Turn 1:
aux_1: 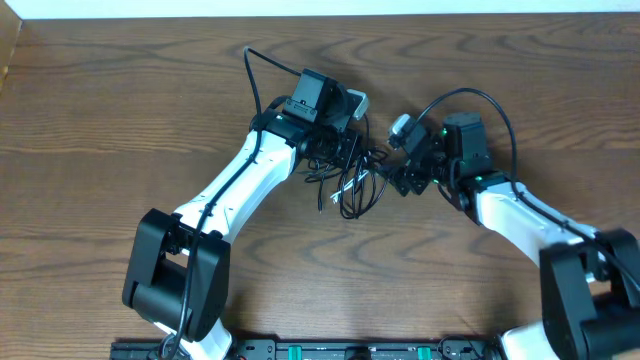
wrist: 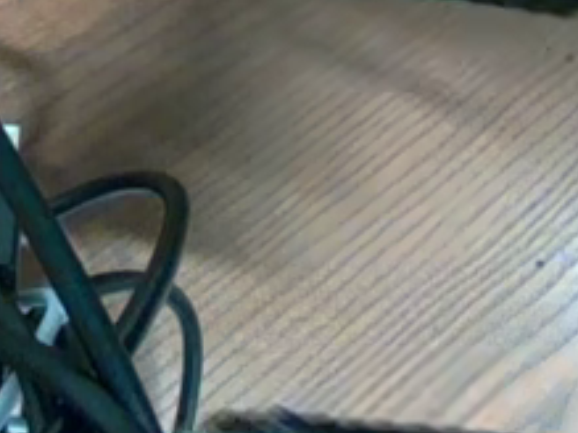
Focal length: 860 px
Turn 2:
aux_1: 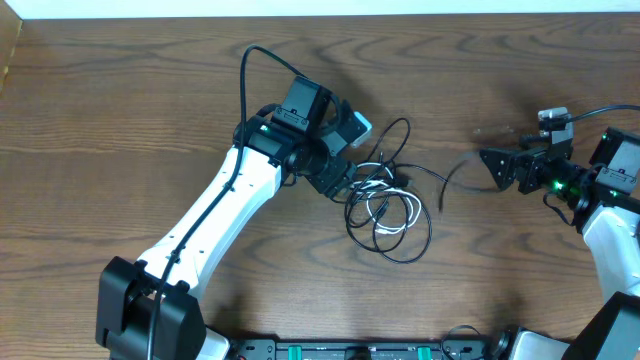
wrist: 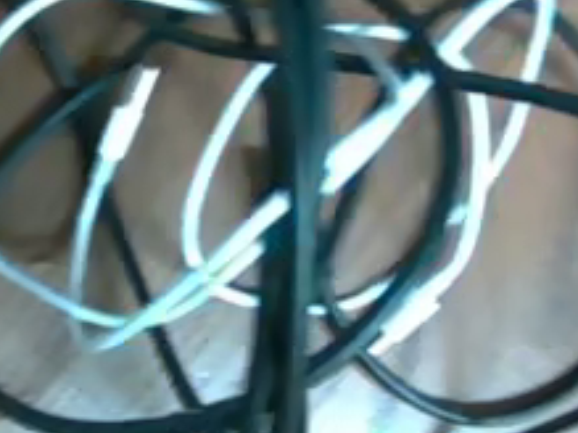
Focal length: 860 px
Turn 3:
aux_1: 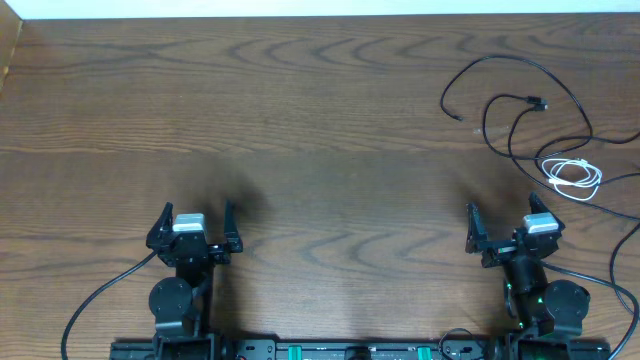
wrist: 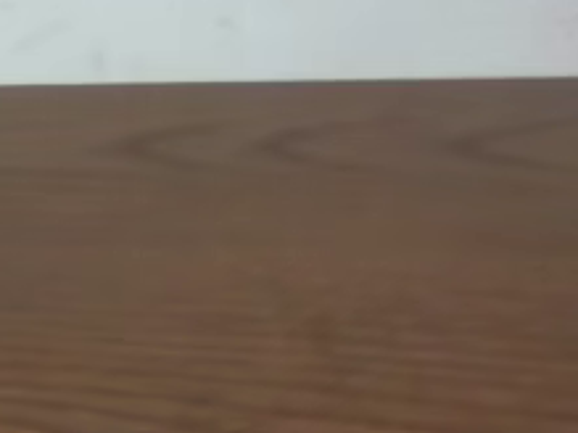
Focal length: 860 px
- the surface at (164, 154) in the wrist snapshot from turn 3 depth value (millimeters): 520
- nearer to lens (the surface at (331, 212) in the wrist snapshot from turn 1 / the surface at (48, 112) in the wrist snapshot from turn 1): surface at (48, 112) in the wrist snapshot from turn 1
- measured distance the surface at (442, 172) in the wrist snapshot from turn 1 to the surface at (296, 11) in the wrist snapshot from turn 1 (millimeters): 71
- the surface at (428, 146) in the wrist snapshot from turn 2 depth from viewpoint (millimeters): 279
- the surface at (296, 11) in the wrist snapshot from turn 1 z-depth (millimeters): 257
